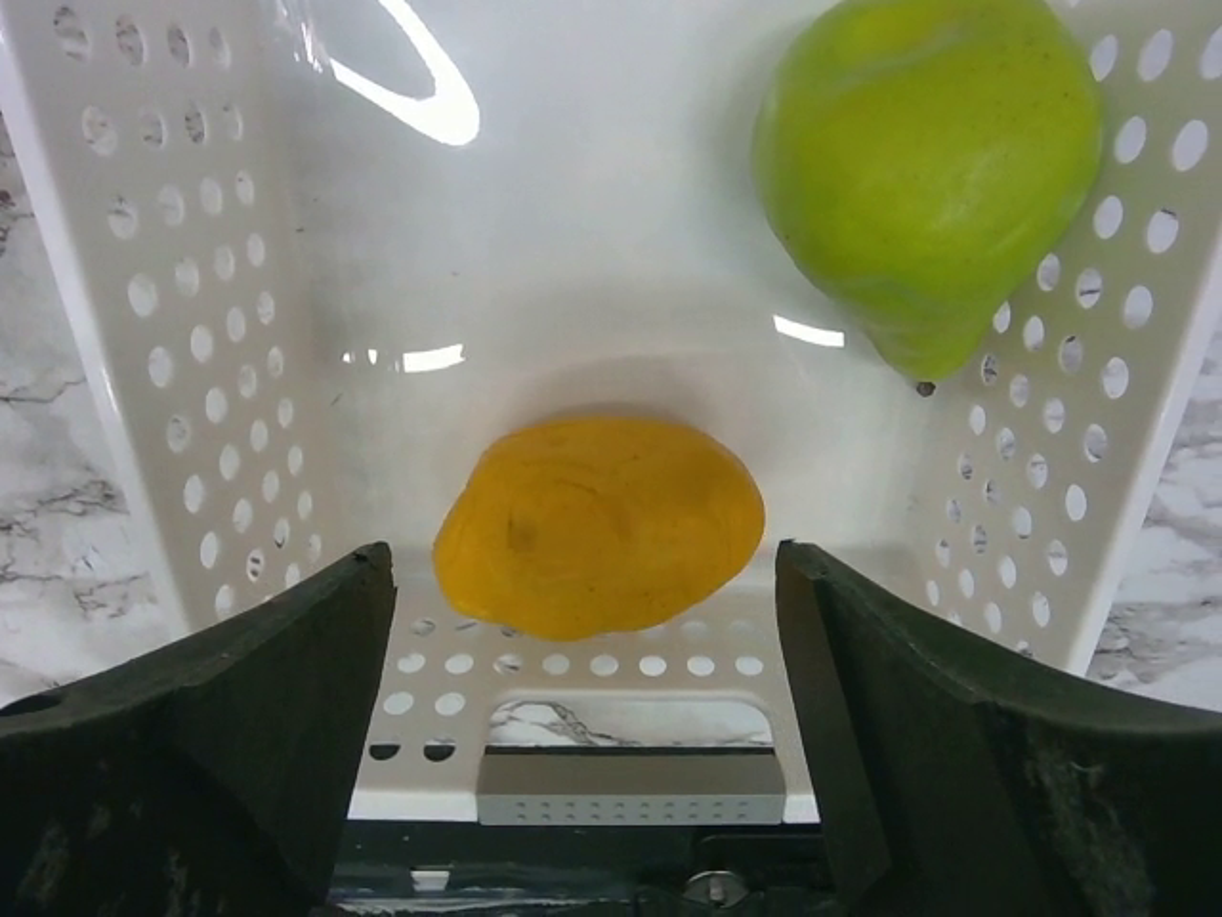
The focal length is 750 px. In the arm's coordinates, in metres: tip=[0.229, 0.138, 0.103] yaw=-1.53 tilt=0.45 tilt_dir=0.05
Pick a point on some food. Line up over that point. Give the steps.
Food: at (596, 524)
Spot straight below the gripper: (596, 455)
Offset right in the image ≈ 0.000 m
Offset up in the image ≈ -0.014 m
Image right, in the arm's axes = (cos(yaw), sin(yaw)) = (cos(-1.53), sin(-1.53)) = (0.041, -0.999)
Image up, in the arm's axes = (-sin(yaw), cos(yaw)) = (0.999, 0.041)
Move = offset right · image right + offset up · image up = 0.000 · (0.041, -0.999) + (-0.014) · (0.999, 0.041) = (-0.014, -0.001) m
New position = tip + move = (0.229, 0.138) + (-0.014, -0.001) = (0.215, 0.137) m
Distance to move = √((-0.014)² + (-0.001)²) = 0.014 m
Lined up already (within 0.02 m)? 0.014 < 0.02, so yes
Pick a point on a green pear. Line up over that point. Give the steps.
Green pear: at (927, 153)
Spot straight below the gripper: (596, 455)
Offset right in the image ≈ 0.064 m
Offset up in the image ≈ 0.073 m
Image right, in the arm's axes = (cos(yaw), sin(yaw)) = (cos(-1.53), sin(-1.53)) = (0.041, -0.999)
Image up, in the arm's axes = (-sin(yaw), cos(yaw)) = (0.999, 0.041)
Move = offset right · image right + offset up · image up = 0.064 · (0.041, -0.999) + 0.073 · (0.999, 0.041) = (0.076, -0.061) m
New position = tip + move = (0.229, 0.138) + (0.076, -0.061) = (0.305, 0.077) m
Distance to move = √(0.076² + (-0.061)²) = 0.097 m
Lined up already (within 0.02 m)? 0.097 ≥ 0.02, so no
